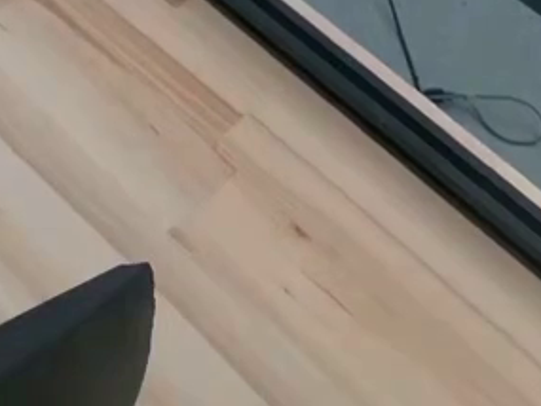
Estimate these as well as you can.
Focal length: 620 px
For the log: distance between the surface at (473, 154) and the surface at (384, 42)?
1167 millimetres
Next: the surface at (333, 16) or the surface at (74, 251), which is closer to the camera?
the surface at (74, 251)
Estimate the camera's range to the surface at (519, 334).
280 millimetres
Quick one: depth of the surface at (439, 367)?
274 millimetres
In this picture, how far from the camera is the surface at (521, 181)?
300 millimetres
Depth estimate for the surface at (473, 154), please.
298 millimetres
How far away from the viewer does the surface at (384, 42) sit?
1399 millimetres
